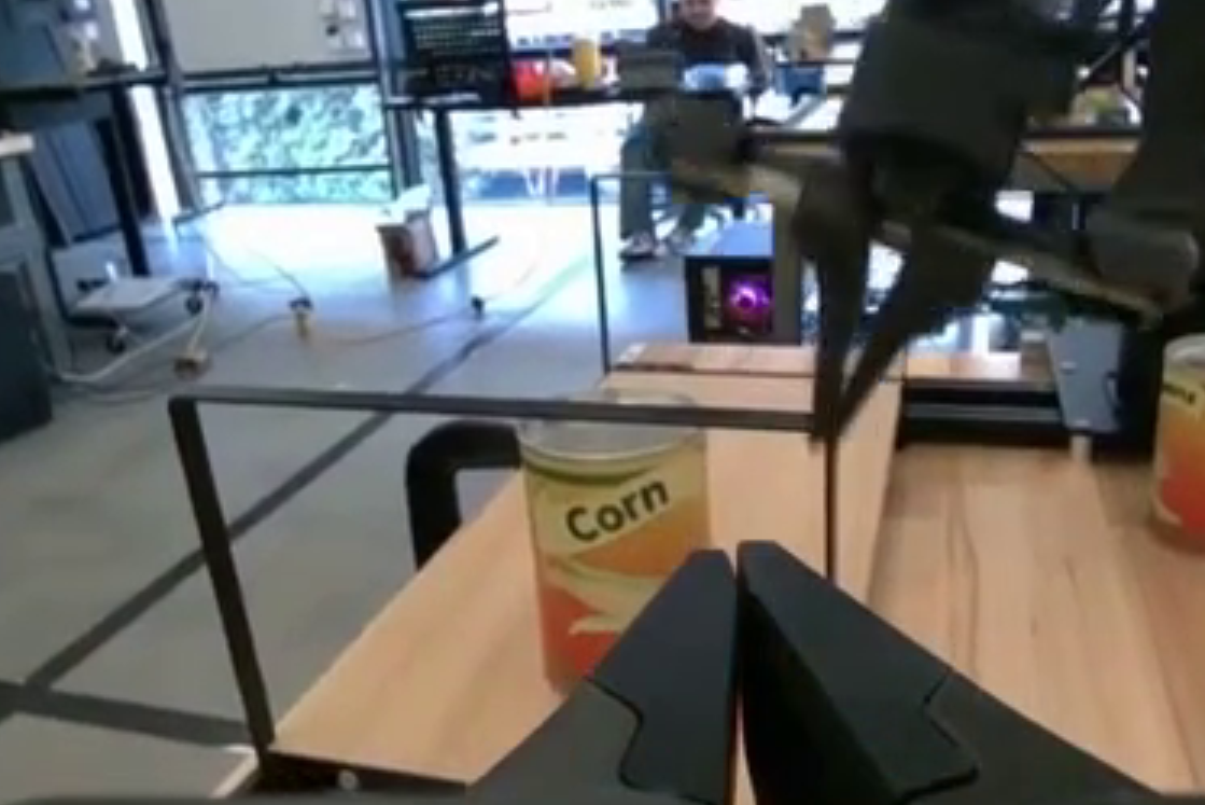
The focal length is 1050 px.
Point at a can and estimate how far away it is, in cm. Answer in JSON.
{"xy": [615, 476], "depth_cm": 36.0}
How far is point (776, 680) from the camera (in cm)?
8.5
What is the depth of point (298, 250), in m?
4.870
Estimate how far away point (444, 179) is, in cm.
424.0
